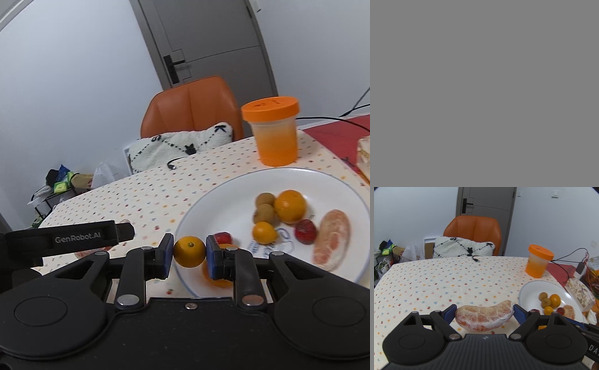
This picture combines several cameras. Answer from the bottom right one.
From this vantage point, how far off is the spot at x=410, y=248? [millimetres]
1115 millimetres
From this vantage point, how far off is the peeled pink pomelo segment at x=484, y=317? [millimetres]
120 millimetres
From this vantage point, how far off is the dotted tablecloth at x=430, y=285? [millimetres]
269 millimetres
